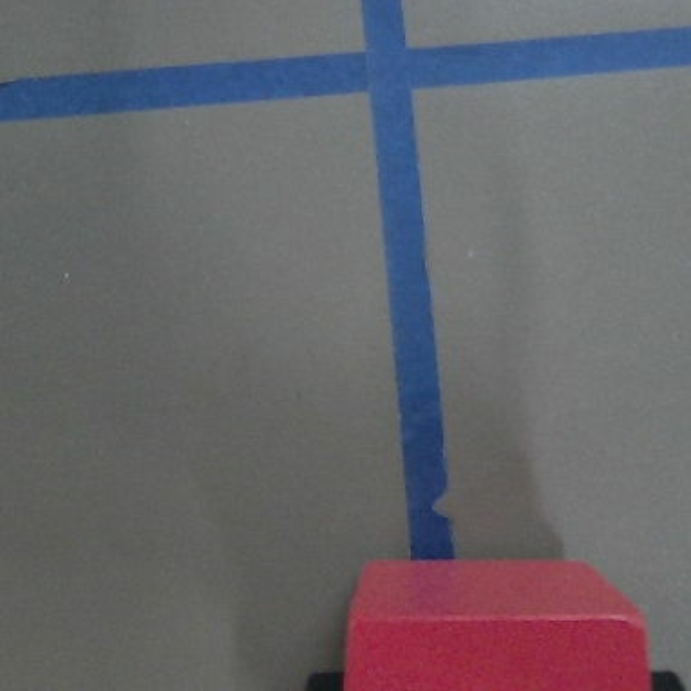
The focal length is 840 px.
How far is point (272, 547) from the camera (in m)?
0.192
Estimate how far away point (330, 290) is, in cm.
19.8
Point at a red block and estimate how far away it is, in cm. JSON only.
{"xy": [436, 626], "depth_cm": 14.4}
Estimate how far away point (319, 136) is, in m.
0.201
